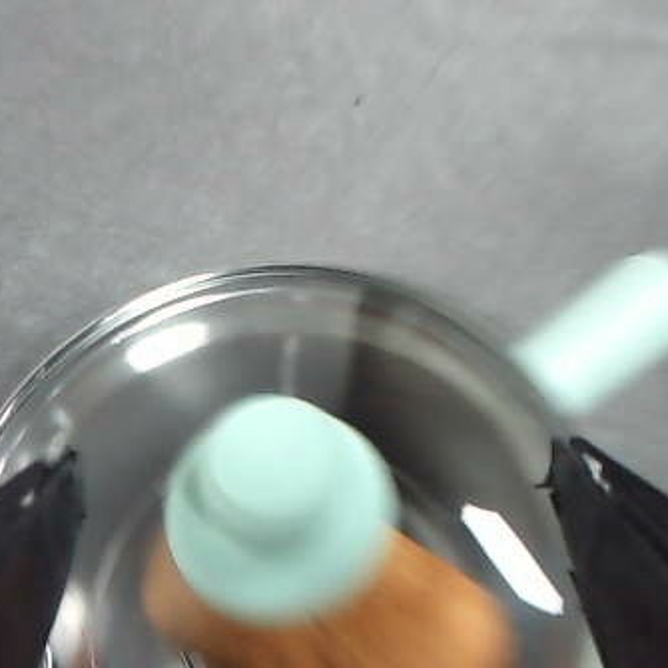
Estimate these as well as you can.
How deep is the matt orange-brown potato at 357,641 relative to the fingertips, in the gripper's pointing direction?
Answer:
The matt orange-brown potato at 357,641: 0.059 m.
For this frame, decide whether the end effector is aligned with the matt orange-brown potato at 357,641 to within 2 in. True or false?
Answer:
false
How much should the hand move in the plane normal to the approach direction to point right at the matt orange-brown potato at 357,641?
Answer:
Move the gripper 0.008 m to the right and 0.085 m down.
